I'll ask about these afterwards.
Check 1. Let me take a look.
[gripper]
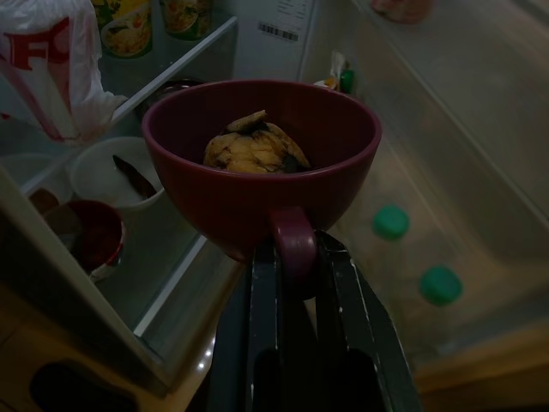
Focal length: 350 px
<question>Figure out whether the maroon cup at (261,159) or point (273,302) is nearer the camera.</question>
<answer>Point (273,302) is in front.</answer>
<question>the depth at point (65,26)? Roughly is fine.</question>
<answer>The camera is 258 mm from point (65,26).</answer>
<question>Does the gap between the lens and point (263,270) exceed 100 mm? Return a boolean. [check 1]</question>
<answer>false</answer>
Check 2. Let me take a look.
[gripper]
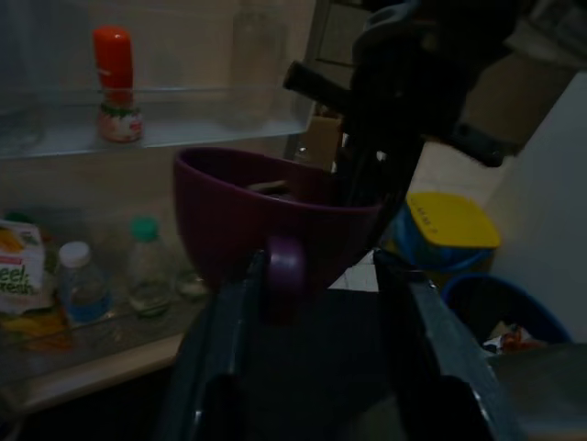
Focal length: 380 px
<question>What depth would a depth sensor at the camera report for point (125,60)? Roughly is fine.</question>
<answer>It's 289 mm away.</answer>
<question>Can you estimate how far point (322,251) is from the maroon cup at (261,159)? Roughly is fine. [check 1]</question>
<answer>Approximately 63 mm.</answer>
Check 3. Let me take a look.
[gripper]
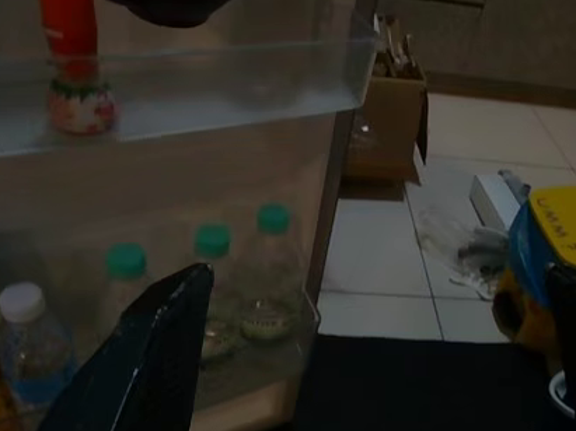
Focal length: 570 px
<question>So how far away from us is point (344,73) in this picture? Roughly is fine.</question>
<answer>414 mm or so.</answer>
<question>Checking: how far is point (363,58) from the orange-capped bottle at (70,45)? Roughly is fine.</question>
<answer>Around 199 mm.</answer>
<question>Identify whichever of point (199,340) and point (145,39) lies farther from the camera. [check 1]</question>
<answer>Point (199,340) is further away.</answer>
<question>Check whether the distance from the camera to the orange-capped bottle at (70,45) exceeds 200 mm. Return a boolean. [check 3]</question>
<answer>true</answer>
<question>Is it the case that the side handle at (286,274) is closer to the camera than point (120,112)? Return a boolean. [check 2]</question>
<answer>true</answer>
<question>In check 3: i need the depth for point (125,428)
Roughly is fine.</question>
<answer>Its depth is about 72 mm.</answer>
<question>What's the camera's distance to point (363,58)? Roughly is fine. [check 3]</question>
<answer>About 416 mm.</answer>
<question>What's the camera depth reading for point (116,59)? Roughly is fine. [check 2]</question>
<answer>About 284 mm from the camera.</answer>
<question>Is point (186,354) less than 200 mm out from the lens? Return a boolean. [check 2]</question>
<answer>true</answer>
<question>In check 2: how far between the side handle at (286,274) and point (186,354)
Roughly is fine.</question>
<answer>It comes to 43 mm.</answer>
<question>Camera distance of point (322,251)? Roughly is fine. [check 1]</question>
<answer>The depth is 92 mm.</answer>
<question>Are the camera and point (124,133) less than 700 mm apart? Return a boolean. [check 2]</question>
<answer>true</answer>
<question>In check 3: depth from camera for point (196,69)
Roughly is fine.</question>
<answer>Looks like 363 mm.</answer>
